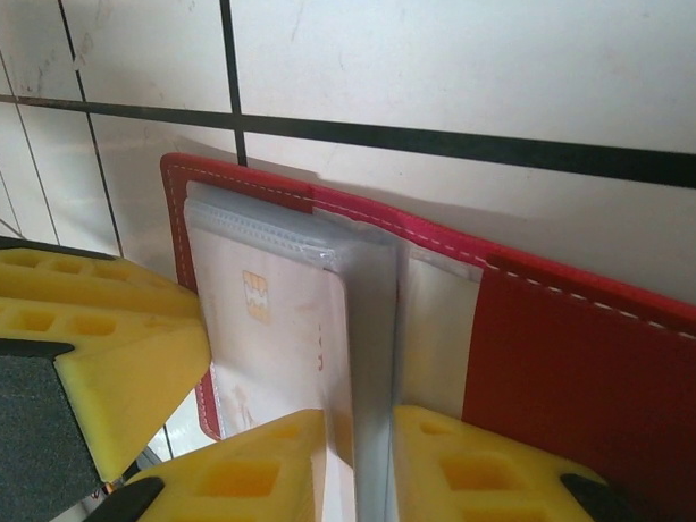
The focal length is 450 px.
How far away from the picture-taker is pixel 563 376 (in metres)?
0.068

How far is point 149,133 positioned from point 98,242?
0.315ft

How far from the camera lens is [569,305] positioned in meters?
0.065

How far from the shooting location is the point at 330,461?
0.321 feet

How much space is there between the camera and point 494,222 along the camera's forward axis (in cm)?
7.1

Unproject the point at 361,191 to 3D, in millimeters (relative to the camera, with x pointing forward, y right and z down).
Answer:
(88, 3, -14)

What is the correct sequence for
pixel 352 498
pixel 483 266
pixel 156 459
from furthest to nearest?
1. pixel 156 459
2. pixel 352 498
3. pixel 483 266

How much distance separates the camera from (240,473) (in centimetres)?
7.1

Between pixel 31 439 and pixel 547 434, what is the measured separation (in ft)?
0.338

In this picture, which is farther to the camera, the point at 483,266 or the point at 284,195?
the point at 284,195

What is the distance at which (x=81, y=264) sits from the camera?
136mm

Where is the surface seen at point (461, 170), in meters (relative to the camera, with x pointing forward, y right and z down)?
(0.072, 0.018, -0.015)

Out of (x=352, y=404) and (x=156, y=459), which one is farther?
(x=156, y=459)

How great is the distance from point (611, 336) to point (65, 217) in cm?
26.0

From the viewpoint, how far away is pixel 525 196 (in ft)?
0.219

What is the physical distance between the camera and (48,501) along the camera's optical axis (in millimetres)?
100

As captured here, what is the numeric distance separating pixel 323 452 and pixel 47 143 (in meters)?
0.218
